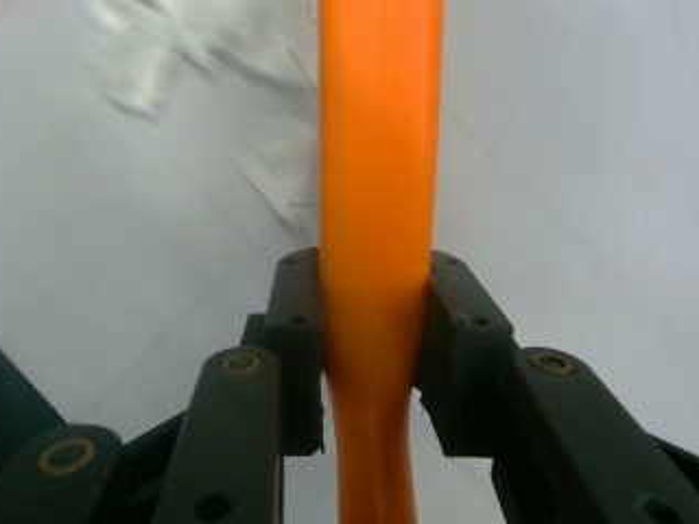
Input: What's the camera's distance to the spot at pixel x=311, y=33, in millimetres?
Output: I'd estimate 184 millimetres.
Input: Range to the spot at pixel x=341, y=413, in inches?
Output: That's 3.8 inches.
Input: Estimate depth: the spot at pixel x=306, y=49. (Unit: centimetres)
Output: The depth is 18.5 centimetres.
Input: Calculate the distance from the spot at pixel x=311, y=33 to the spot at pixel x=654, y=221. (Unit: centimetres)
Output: About 15.3 centimetres apart.
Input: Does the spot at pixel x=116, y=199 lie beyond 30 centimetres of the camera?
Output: No.
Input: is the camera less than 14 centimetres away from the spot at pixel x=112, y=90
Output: No.
